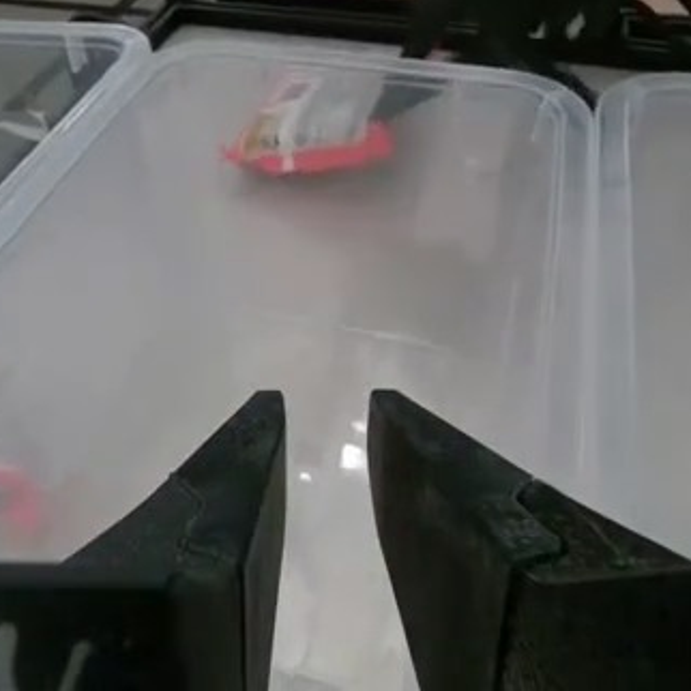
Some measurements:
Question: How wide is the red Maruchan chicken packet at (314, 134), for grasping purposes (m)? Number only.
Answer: 0.063

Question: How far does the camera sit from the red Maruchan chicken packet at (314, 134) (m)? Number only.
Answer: 0.322

